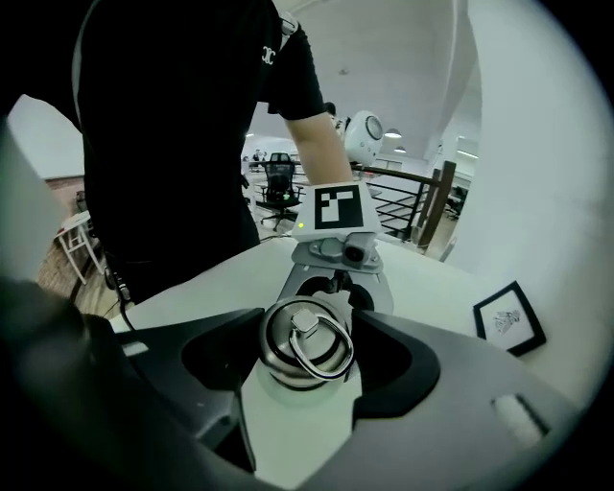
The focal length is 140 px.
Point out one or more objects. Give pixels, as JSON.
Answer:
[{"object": "wire ring", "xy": [321, 350]}]

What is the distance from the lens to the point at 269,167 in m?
2.147

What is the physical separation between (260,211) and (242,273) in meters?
2.488

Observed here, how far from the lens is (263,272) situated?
0.290m

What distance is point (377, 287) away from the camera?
129 millimetres

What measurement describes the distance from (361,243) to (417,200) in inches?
91.86

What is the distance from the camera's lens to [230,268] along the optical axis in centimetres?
29.6

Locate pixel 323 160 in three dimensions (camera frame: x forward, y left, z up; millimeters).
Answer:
(232, -29, 141)

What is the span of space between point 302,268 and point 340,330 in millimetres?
90

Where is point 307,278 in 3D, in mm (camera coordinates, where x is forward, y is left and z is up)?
(151, 0, -40)

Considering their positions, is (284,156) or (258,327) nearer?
(258,327)

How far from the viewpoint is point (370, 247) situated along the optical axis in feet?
0.415

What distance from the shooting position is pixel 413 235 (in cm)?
202.7

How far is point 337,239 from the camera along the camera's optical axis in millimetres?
146

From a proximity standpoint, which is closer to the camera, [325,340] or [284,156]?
[325,340]

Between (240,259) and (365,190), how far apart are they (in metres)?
0.298

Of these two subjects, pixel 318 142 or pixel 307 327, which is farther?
pixel 318 142

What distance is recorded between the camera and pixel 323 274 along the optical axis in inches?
5.81
